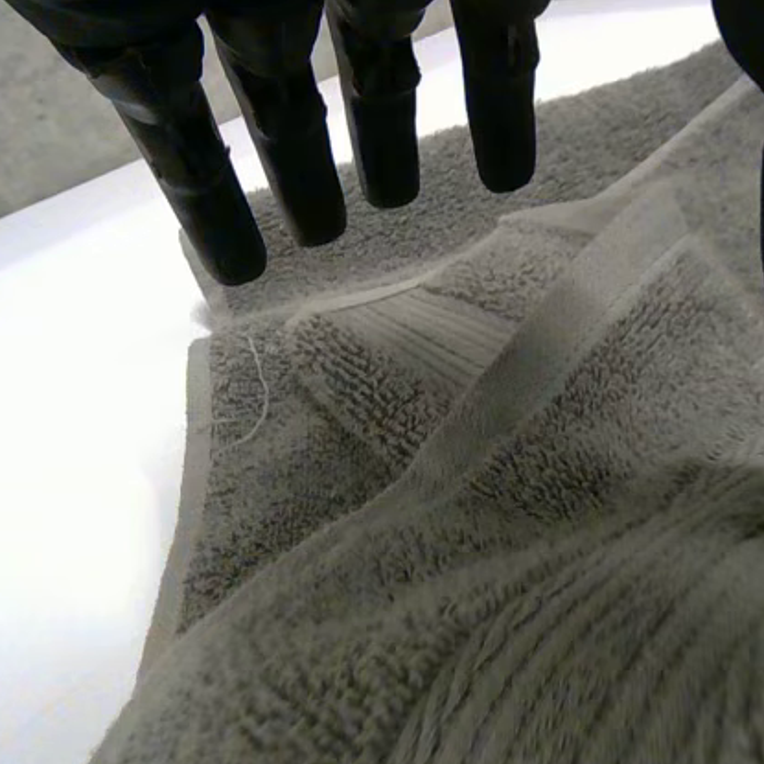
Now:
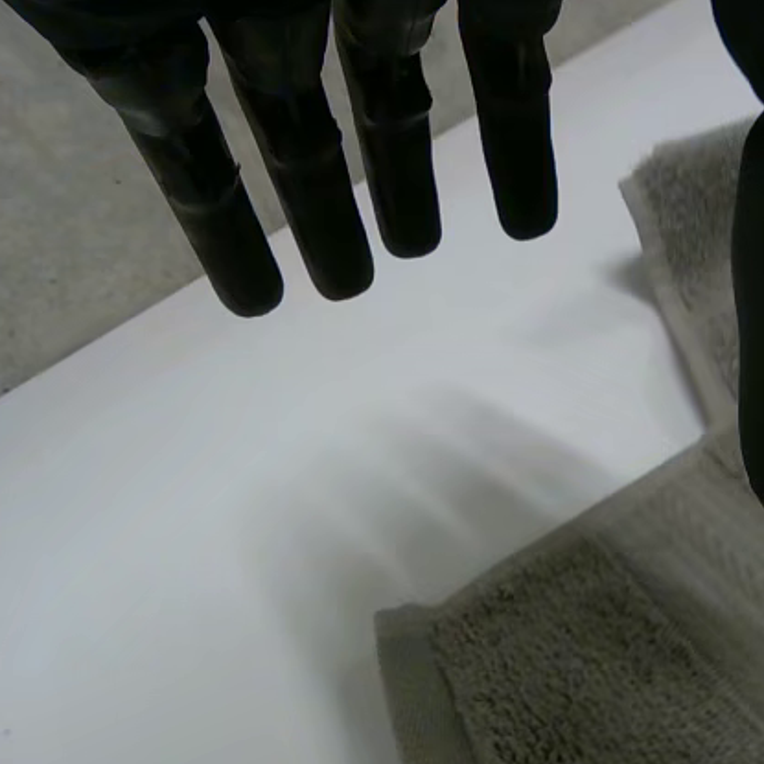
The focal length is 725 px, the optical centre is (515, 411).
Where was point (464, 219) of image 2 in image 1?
[121, 242]
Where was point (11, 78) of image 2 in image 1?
out of view
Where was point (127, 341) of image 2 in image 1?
out of view
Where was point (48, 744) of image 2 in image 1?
out of view
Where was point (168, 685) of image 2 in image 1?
out of view
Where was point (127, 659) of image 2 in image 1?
out of view
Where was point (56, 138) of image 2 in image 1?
out of view
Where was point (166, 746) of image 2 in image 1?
out of view
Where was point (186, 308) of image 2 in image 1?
out of view
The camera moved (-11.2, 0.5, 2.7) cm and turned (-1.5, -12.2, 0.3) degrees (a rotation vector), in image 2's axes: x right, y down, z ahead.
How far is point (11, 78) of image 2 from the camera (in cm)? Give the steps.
Same point in image 1: out of view, so can't triangulate
Estimated depth ≈ 47.5 cm
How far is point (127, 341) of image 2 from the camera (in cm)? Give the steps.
Same point in image 1: out of view, so can't triangulate
Estimated depth ≈ 51.2 cm
